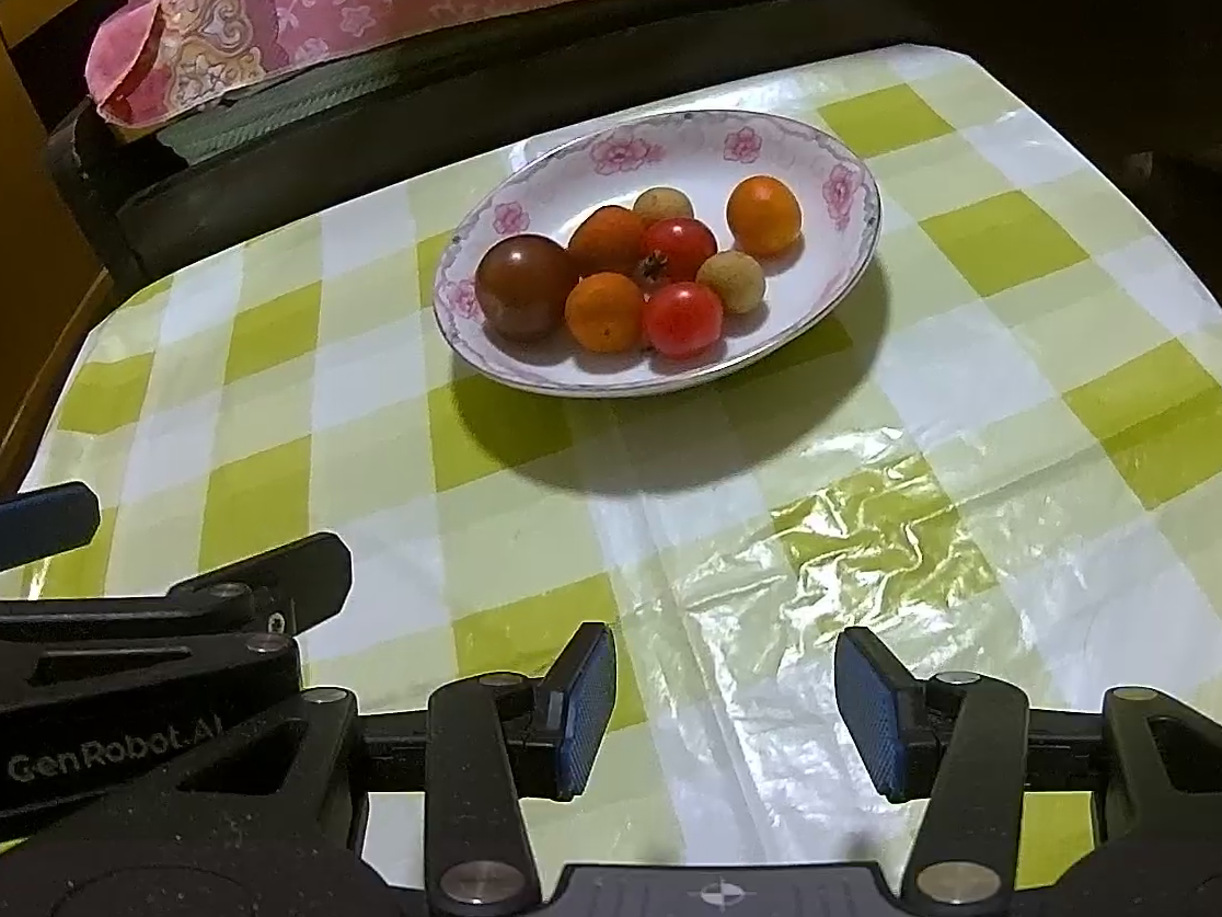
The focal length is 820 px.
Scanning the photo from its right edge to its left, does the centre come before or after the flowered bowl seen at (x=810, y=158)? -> after
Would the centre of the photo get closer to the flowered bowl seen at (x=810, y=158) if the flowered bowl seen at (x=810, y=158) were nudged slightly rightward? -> no
